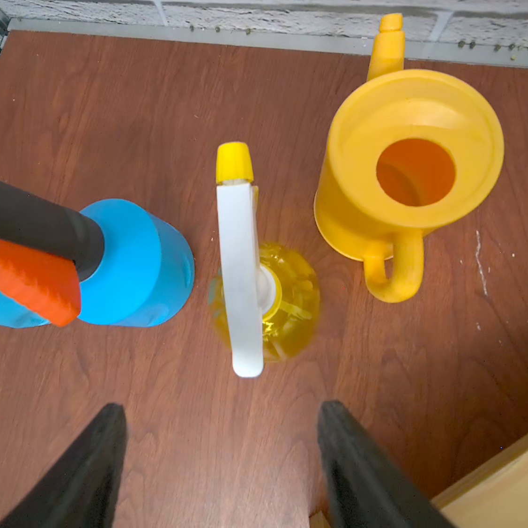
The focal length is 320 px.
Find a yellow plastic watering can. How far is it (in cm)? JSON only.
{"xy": [413, 158], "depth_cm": 19.8}
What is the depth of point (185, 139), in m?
0.364
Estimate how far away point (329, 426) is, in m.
0.089
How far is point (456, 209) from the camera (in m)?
0.173
